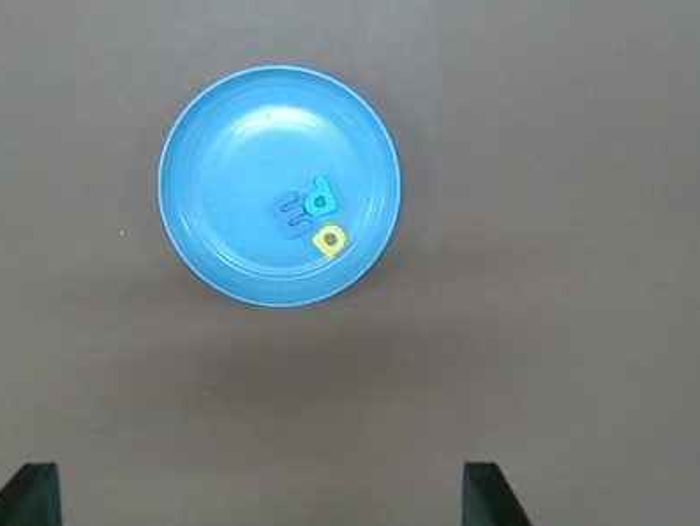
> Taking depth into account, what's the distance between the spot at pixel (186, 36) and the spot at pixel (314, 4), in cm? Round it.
Estimated: 11 centimeters.
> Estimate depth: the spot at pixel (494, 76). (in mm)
Around 565 millimeters.
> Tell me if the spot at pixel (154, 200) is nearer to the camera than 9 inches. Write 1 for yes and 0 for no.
0
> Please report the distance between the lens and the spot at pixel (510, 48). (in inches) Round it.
That's 22 inches.
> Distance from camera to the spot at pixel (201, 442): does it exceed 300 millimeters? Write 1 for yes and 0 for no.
1
